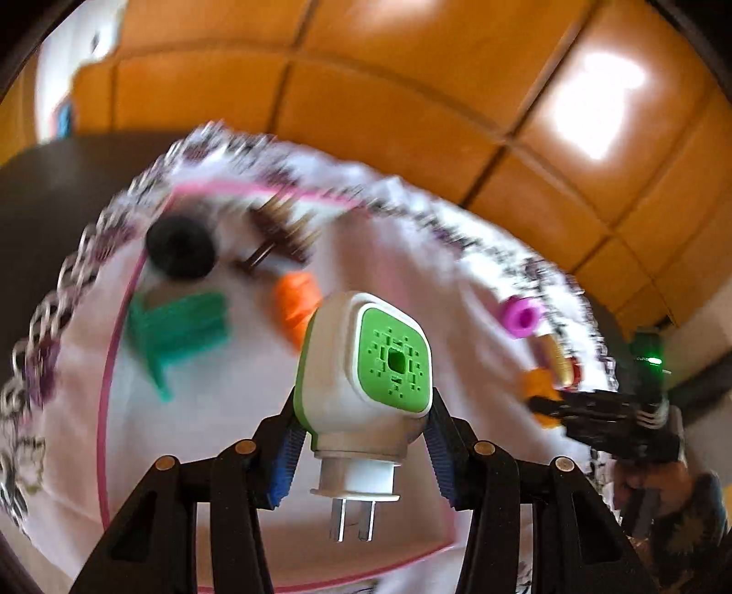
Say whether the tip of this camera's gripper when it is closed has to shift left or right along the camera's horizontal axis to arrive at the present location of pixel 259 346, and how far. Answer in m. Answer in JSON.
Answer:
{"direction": "left", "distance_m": 0.071}

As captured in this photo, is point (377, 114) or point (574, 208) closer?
point (377, 114)

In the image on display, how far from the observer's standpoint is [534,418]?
24.8 centimetres

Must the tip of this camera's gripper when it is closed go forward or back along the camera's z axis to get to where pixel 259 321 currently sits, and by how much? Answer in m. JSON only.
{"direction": "forward", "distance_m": 0.063}

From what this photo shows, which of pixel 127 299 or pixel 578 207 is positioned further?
pixel 578 207

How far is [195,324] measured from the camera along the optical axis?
0.140 meters

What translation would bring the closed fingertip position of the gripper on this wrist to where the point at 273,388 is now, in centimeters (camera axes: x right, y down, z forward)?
(-5.8, 1.0, 4.1)

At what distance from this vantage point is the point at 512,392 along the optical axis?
256mm

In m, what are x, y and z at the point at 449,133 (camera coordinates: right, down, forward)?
(0.144, -0.312, 0.379)

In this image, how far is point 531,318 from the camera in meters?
0.298

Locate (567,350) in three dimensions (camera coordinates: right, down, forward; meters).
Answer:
(0.319, 0.048, 0.354)

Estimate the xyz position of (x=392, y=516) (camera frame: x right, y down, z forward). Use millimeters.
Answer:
(18, 126, 148)

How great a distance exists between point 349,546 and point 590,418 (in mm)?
223

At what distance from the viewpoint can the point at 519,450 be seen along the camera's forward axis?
0.717 feet

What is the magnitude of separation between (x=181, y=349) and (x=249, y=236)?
13.2cm

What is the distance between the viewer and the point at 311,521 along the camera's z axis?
0.132m

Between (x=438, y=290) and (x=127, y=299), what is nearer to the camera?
(x=127, y=299)

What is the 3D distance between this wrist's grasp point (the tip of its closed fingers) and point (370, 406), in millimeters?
47

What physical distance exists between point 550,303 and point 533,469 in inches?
17.04

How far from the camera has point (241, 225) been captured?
236mm

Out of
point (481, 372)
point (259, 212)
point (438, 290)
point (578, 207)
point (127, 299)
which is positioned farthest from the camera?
point (578, 207)

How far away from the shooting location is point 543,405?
0.237m

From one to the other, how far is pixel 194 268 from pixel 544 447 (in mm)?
365

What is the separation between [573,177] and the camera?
0.393 metres

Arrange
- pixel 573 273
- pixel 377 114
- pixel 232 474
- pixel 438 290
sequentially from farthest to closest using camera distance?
pixel 573 273 → pixel 377 114 → pixel 438 290 → pixel 232 474

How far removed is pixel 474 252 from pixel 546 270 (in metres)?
0.219

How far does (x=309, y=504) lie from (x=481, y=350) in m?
0.216
